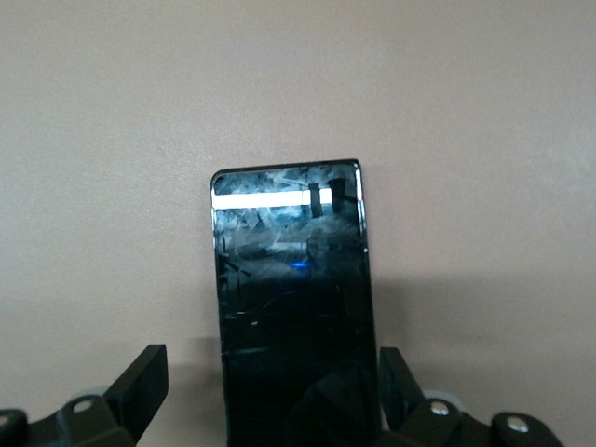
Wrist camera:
### Give the depth of the surface at (116, 144) relative to the camera.
a: 184mm b: 380mm
a

### i need the depth for the long black phone at (292, 307)
a: 170mm b: 252mm
a

### For this image, is the surface at (287, 158) less than 74mm away from the camera?
a: No b: Yes
a

### What is the depth value of the surface at (503, 76)?
a: 110mm b: 183mm
b

### In this picture, how far from the camera is the surface at (140, 206)?
a: 183mm b: 104mm c: 33mm d: 59mm
a

### distance camera the surface at (295, 163)
a: 263mm b: 174mm c: 115mm
b

